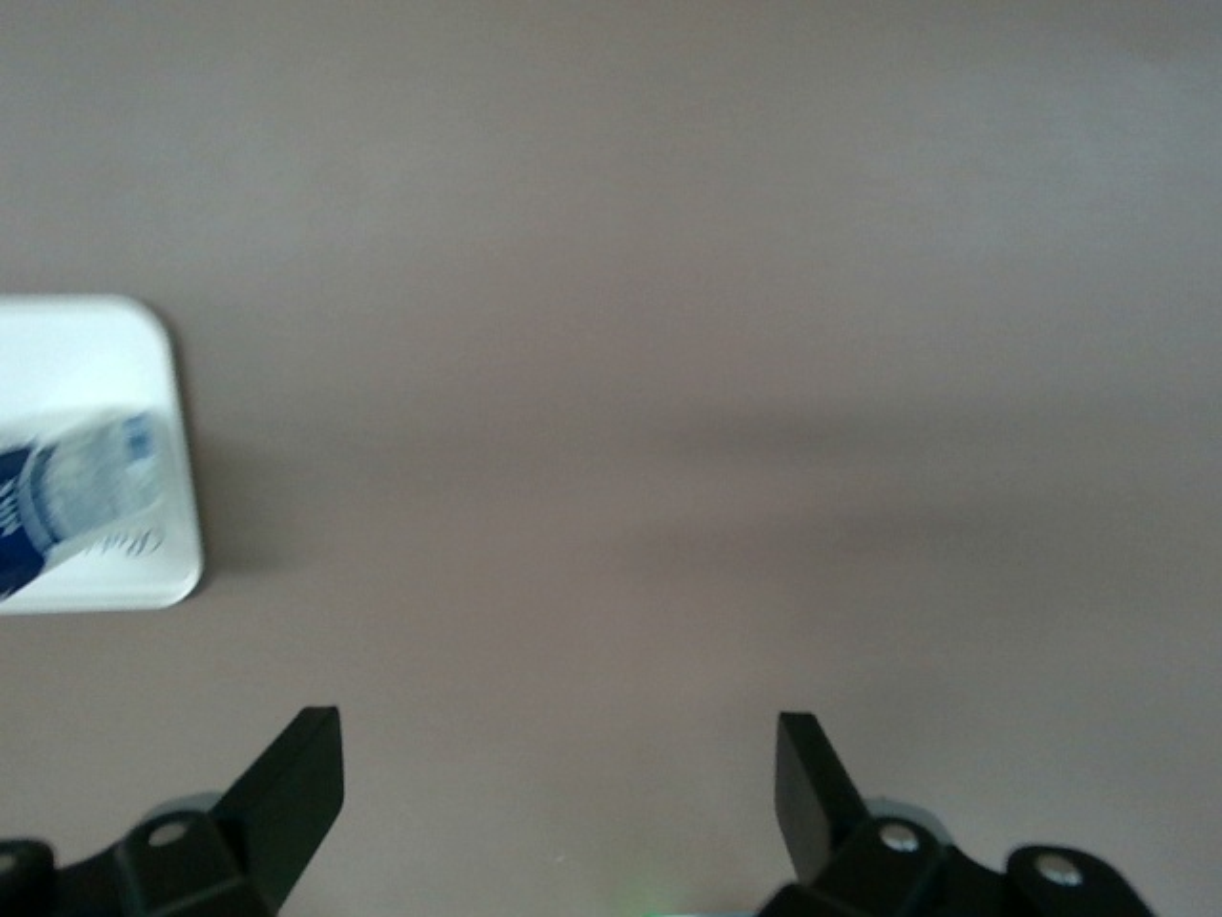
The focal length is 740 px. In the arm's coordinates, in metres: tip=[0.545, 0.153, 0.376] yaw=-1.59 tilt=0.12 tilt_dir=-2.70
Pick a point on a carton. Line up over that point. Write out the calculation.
Carton: at (77, 497)
Spot straight below the gripper: (566, 427)
Error right in the picture ≈ -0.283 m
Error up in the picture ≈ -0.015 m
Picture right, in the arm's axes = (cos(yaw), sin(yaw)) = (cos(-1.59), sin(-1.59)) = (-0.019, -1.000)
Picture up, in the arm's axes = (-sin(yaw), cos(yaw)) = (1.000, -0.019)
Move = error right × picture right + error up × picture up = -0.283 × (-0.019, -1.000) + (-0.015) × (1.000, -0.019) = (-0.010, 0.283) m
New position = tip + move = (0.545, 0.153) + (-0.010, 0.283) = (0.535, 0.436) m
Length of the move = √((-0.010)² + 0.283²) = 0.283 m
Already lined up (within 0.02 m)? 0.283 ≥ 0.02, so no
